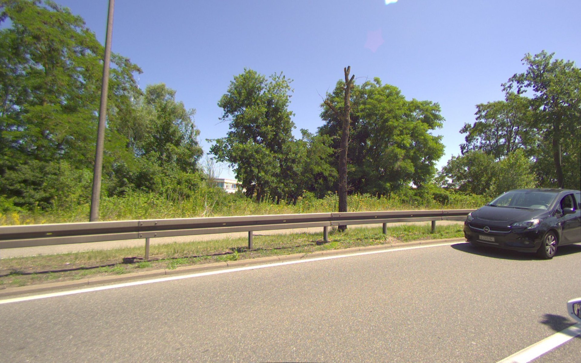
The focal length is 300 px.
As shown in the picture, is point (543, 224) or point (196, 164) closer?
point (543, 224)

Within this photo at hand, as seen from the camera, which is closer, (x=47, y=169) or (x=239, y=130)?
(x=47, y=169)

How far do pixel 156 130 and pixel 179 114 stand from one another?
6028 millimetres

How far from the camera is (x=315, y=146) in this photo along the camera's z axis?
2364 centimetres

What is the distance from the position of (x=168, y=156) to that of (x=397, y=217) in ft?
64.4

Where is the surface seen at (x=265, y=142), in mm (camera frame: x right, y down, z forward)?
(-2274, -3269, 24667)

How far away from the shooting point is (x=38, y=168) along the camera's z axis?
13.8 metres

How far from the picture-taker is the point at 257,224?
6042mm

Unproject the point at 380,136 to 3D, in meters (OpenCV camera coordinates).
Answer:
(7.52, -3.84, 25.49)

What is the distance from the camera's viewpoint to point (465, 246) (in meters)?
7.11

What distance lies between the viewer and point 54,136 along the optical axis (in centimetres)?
1375

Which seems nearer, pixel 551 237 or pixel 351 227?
pixel 551 237

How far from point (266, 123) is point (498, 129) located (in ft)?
104

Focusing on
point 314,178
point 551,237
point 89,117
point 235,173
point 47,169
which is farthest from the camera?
point 314,178

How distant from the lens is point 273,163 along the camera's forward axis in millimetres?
21009

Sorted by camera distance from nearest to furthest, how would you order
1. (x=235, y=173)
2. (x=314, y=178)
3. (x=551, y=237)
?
1. (x=551, y=237)
2. (x=235, y=173)
3. (x=314, y=178)

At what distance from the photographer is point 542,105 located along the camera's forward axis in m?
15.2

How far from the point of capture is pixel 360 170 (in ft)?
81.2

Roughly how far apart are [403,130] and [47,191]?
23700 mm

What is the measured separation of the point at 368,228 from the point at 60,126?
49.0 ft

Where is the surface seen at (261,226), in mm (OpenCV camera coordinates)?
(-636, 854, 6148)

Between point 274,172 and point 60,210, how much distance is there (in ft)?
41.0

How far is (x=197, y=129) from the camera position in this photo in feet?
90.6
